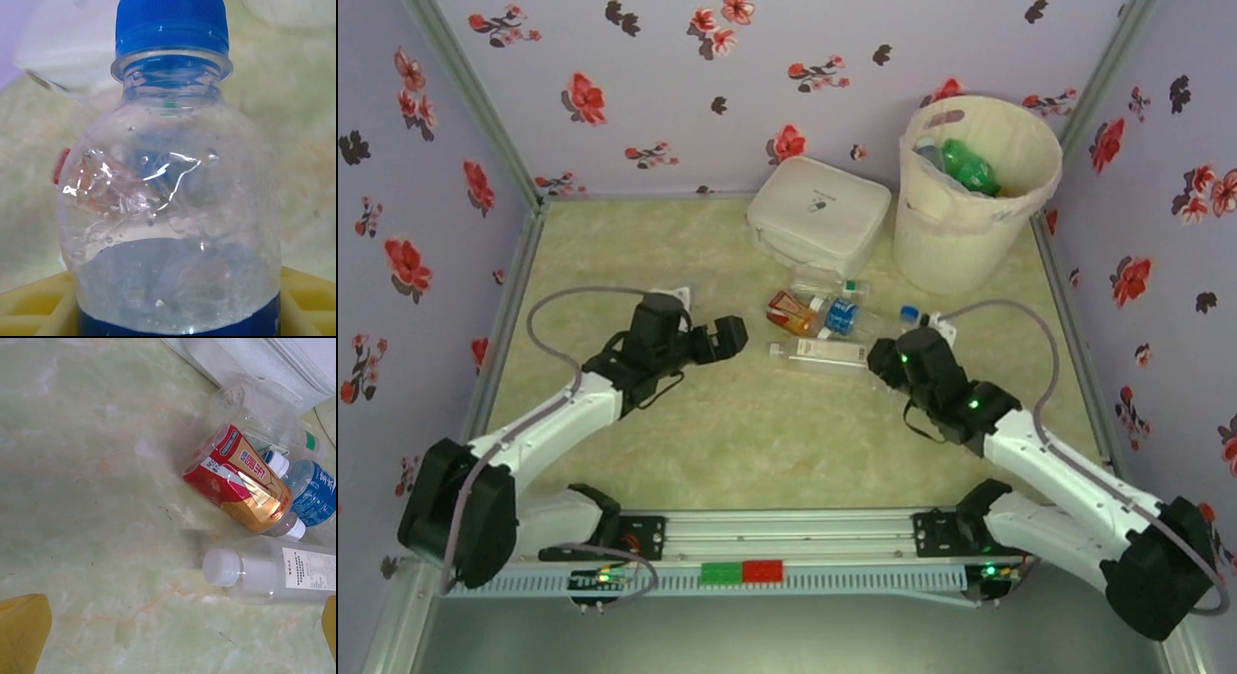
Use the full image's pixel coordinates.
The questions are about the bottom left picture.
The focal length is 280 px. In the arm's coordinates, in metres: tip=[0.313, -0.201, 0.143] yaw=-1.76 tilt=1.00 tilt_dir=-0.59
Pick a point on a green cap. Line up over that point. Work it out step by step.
Green cap: pixel (310, 441)
Going straight down, the gripper lands at: (95, 601)
Offset right in the picture ≈ 0.218 m
Offset up in the picture ≈ 0.186 m
Picture right, in the arm's axes = (cos(yaw), sin(yaw)) = (cos(-1.76), sin(-1.76)) = (-0.188, -0.982)
Picture up, in the arm's axes = (-sin(yaw), cos(yaw)) = (0.982, -0.188)
Move = offset right × picture right + offset up × picture up = 0.218 × (-0.188, -0.982) + 0.186 × (0.982, -0.188) = (0.142, -0.249) m
Goal = tip + move = (0.313, -0.201) + (0.142, -0.249) = (0.455, -0.450) m
Distance to move = √(0.142² + (-0.249)²) = 0.287 m
Lined up before the move (within 0.02 m)? 0.287 ≥ 0.02, so no
